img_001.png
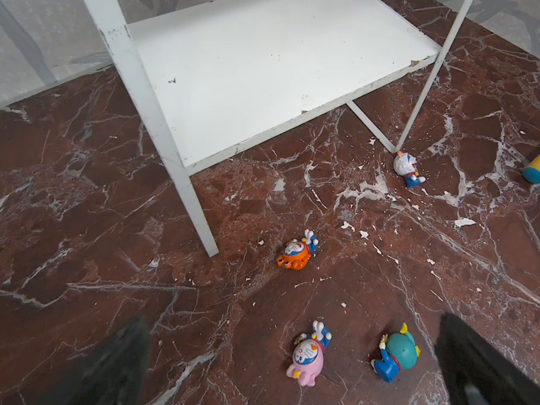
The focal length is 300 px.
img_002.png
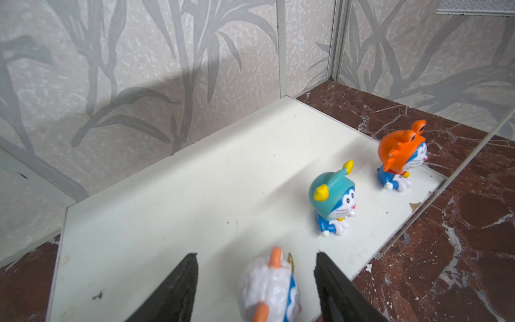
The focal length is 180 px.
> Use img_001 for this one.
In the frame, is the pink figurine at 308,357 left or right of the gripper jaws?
right
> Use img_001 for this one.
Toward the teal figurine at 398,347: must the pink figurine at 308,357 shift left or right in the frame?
right
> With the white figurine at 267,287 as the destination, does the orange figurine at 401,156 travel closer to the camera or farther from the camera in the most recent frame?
closer
